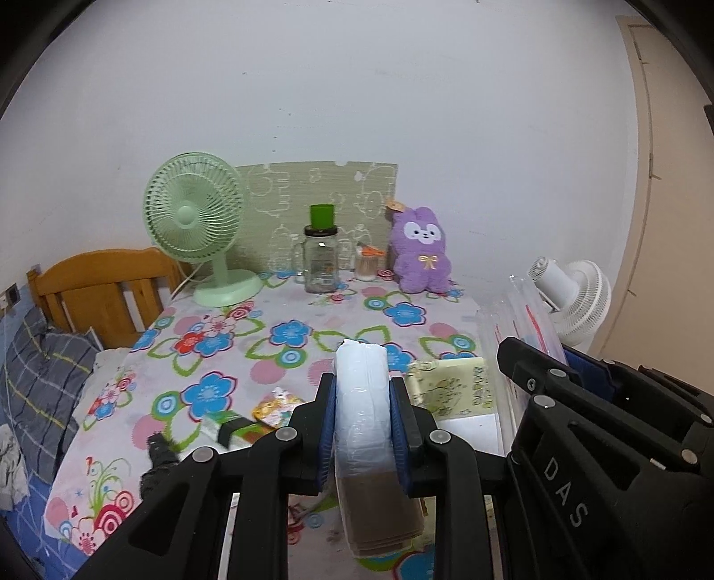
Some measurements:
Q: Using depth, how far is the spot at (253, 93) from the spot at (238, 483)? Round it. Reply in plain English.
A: Around 74 cm.
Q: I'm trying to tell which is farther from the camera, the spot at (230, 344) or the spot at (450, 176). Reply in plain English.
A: The spot at (450, 176) is deeper.
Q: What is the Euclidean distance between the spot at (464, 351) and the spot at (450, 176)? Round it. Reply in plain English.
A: Approximately 47 cm.
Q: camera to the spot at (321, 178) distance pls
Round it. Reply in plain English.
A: Maybe 61 cm.
